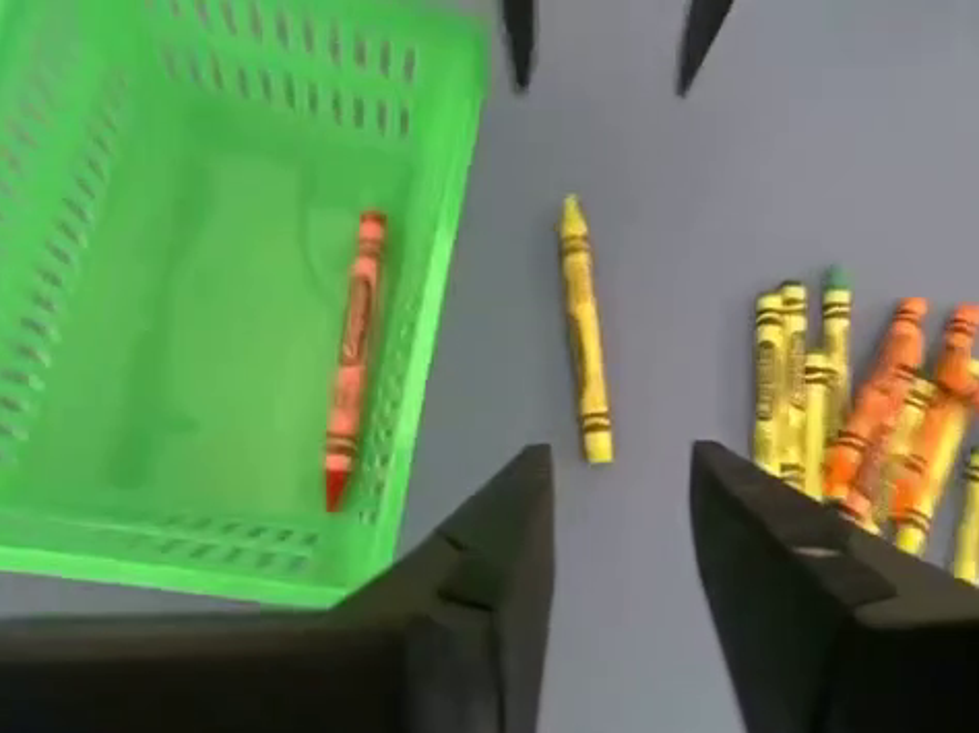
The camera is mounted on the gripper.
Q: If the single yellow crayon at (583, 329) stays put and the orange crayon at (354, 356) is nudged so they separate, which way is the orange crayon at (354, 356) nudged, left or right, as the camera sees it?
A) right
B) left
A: B)
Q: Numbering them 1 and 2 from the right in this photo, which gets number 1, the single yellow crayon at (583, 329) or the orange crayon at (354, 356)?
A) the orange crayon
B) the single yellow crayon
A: B)
